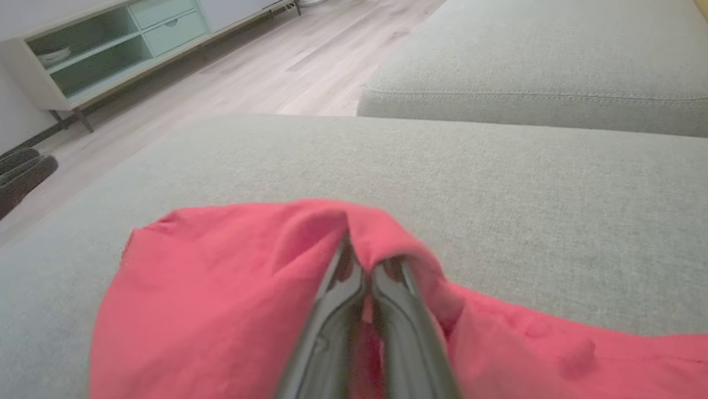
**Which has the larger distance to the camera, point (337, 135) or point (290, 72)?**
point (290, 72)

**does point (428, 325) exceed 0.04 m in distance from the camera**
yes

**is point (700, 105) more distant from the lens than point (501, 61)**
no

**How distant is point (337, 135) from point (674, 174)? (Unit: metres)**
0.325 m

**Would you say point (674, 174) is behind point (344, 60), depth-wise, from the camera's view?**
no

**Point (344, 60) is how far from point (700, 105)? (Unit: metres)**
1.628 m

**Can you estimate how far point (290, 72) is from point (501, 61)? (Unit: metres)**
1.521 m

